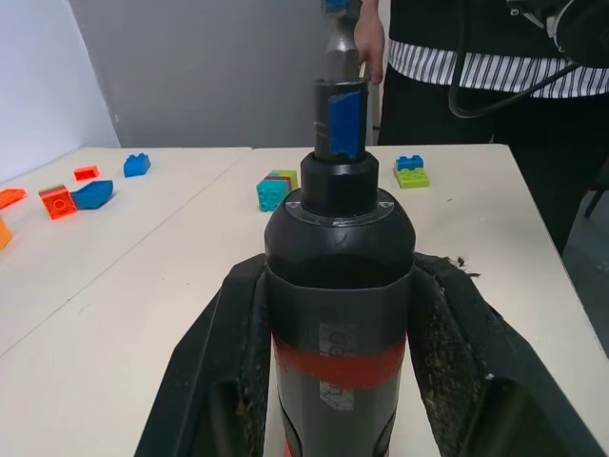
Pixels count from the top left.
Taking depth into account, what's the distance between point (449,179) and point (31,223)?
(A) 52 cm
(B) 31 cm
(A)
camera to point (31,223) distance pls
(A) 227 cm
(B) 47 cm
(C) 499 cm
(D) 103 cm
(B)
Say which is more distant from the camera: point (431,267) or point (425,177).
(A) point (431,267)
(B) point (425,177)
(B)
